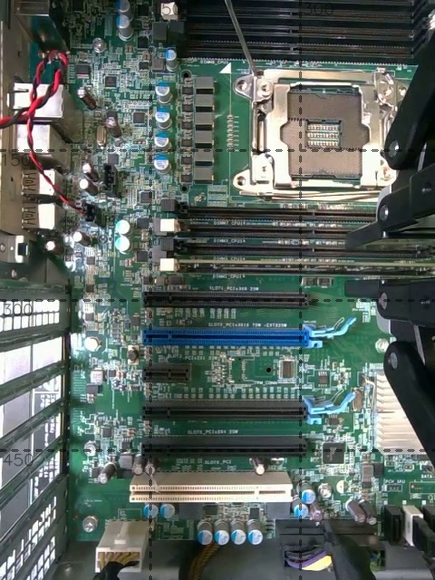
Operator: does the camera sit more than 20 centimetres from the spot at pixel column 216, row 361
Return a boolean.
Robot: true
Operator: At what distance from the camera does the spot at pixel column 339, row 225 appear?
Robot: From the viewpoint of this photo, the spot at pixel column 339, row 225 is 28.3 centimetres away.
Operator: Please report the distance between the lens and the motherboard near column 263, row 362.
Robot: Judging by eye, the motherboard near column 263, row 362 is 28.3 centimetres from the camera.
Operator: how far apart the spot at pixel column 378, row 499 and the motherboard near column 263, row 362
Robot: From the spot at pixel column 378, row 499 to the motherboard near column 263, row 362 it is 14.7 centimetres.
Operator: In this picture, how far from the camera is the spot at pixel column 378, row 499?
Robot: Along the camera's viewing axis, the spot at pixel column 378, row 499 is 28.5 centimetres out.
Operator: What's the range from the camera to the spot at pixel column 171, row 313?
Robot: The distance from the camera to the spot at pixel column 171, row 313 is 28.1 centimetres.
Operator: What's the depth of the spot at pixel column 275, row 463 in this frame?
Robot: Measured from the camera, the spot at pixel column 275, row 463 is 28.4 centimetres away.
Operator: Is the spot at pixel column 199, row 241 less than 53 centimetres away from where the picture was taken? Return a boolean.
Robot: true
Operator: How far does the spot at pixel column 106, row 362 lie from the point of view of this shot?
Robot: The spot at pixel column 106, row 362 has a depth from the camera of 28.1 centimetres.
